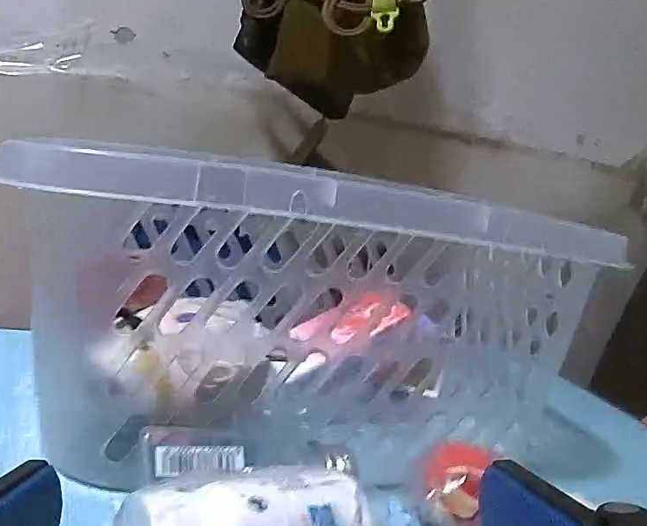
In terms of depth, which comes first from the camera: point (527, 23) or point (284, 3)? Point (284, 3).
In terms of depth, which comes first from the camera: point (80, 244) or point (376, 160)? Point (80, 244).
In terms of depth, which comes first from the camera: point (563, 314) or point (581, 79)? Point (563, 314).
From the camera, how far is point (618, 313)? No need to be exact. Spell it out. One hundred thirty-five centimetres.
